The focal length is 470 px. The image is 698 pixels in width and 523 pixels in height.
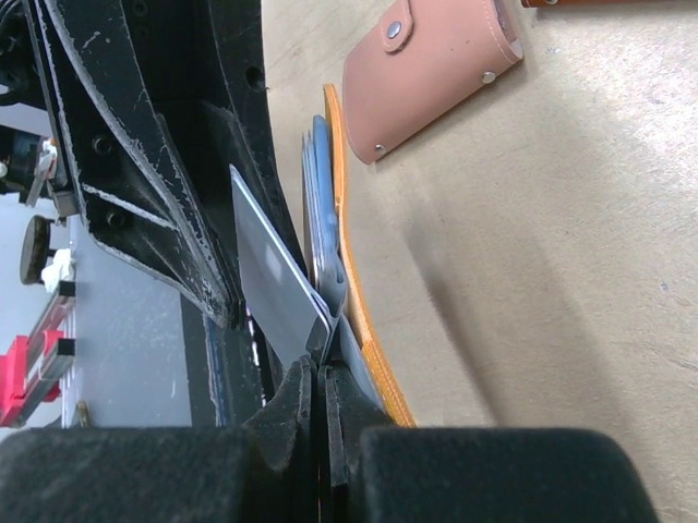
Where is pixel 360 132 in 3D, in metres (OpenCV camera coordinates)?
(0.006, -0.077, 0.284)

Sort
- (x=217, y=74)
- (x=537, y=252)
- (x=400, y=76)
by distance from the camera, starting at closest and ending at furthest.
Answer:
(x=217, y=74), (x=537, y=252), (x=400, y=76)

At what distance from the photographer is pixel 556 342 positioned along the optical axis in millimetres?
202

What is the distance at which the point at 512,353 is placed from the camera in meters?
0.216

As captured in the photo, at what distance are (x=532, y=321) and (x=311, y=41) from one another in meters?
0.283

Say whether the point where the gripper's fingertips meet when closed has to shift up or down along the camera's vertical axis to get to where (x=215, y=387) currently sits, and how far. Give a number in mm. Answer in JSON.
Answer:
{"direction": "down", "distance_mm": 69}

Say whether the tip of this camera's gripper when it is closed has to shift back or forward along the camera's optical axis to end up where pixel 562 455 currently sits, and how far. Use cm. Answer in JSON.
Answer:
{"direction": "back", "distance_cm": 11.2}

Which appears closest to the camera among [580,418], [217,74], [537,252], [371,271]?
[217,74]

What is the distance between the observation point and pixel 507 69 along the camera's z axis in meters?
0.238

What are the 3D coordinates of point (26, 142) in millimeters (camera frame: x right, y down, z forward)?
(-1185, -439, 1671)

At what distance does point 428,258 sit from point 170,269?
14.2 cm

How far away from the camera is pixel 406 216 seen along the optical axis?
0.901 feet

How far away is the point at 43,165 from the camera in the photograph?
1.490 meters

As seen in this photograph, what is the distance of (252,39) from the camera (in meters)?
0.170

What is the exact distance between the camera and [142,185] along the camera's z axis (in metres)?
0.166

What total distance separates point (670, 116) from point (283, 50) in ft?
1.022

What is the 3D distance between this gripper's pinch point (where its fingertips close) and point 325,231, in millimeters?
48

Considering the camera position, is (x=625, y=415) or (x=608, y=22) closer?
(x=625, y=415)

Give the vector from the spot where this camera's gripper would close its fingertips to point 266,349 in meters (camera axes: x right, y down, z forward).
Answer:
(-0.055, 0.030, 0.218)

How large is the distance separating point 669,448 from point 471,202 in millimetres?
131

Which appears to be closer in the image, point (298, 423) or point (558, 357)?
point (298, 423)

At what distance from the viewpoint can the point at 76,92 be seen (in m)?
0.156

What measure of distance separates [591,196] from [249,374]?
0.271m

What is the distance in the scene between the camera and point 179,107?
0.575ft

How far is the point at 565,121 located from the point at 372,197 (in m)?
0.119

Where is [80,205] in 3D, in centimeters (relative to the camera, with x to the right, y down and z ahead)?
(-10.4, -2.2, 17.7)
